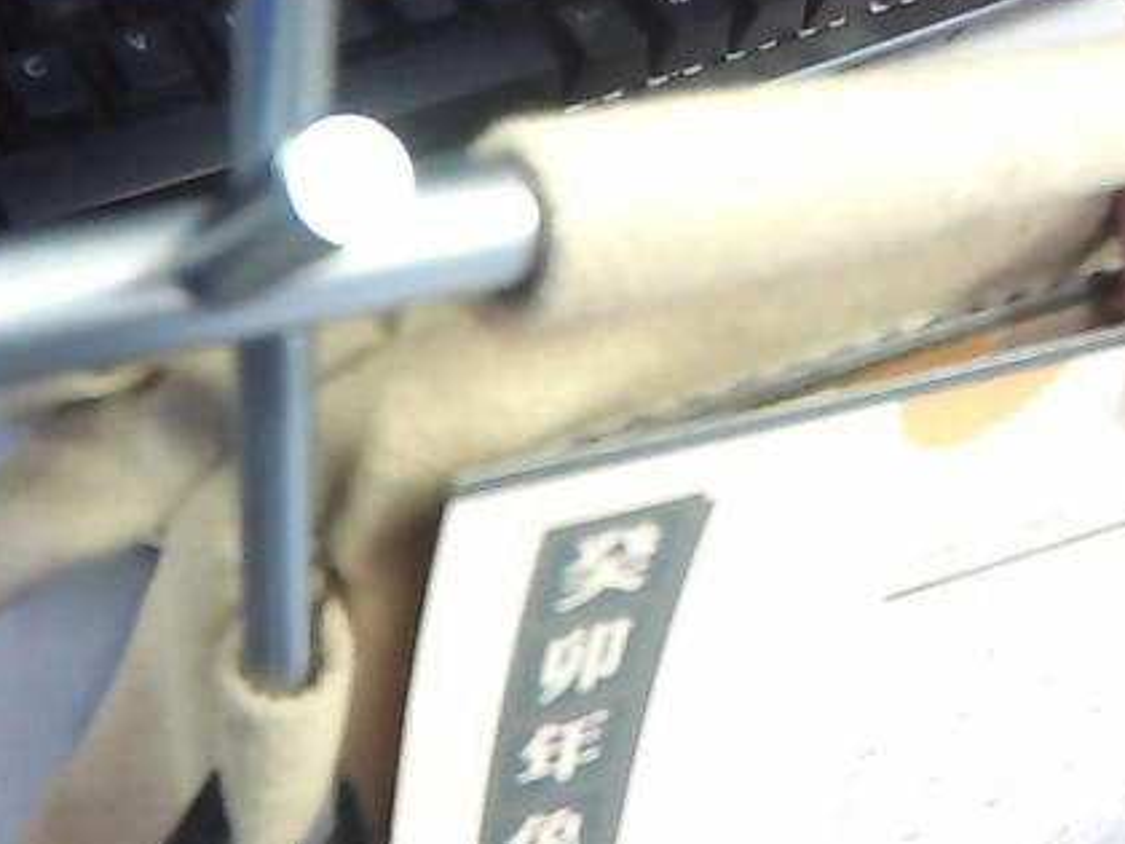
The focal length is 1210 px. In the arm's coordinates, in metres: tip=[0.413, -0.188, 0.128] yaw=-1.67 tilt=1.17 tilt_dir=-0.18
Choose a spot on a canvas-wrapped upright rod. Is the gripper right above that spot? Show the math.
Canvas-wrapped upright rod: pixel (279, 550)
Where the gripper would land: (276, 795)
Gap right in the image ≈ -0.005 m
Gap up in the image ≈ 0.007 m
Image right, in the arm's axes = (cos(yaw), sin(yaw)) = (cos(-1.67), sin(-1.67)) = (-0.099, -0.995)
Image up, in the arm's axes = (-sin(yaw), cos(yaw)) = (0.995, -0.099)
Move = gap right × image right + gap up × image up = -0.005 × (-0.099, -0.995) + 0.007 × (0.995, -0.099) = (0.007, 0.004) m
Goal = tip + move = (0.413, -0.188) + (0.007, 0.004) = (0.420, -0.184) m
Distance to move = √(0.007² + 0.004²) = 0.008 m
Lined up (within 0.02 m)? 0.008 < 0.02, so yes
